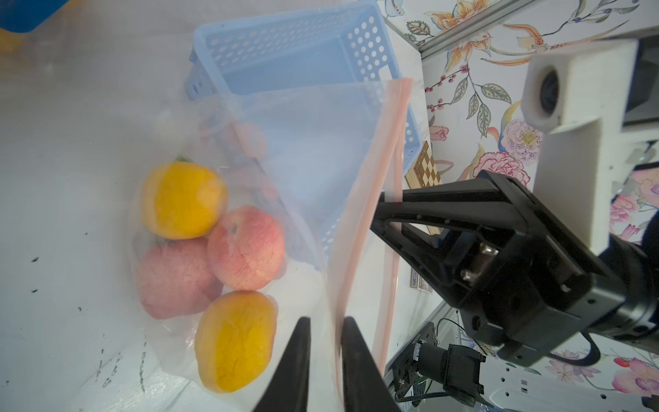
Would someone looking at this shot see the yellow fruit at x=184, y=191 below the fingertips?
No.
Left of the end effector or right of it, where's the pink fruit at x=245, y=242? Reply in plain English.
For alignment with the pink fruit at x=245, y=242, the direction of travel is left.
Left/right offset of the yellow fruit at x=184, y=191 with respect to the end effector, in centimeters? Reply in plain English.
Lining my fingers up with the yellow fruit at x=184, y=191 takes a sideways move of 9.7 cm to the left.
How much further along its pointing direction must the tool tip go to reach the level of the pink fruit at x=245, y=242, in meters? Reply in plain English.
The gripper's remaining advance to be level with the pink fruit at x=245, y=242 is 0.070 m.
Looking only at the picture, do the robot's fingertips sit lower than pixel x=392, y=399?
No.
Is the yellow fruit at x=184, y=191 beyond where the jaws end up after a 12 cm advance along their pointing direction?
No.
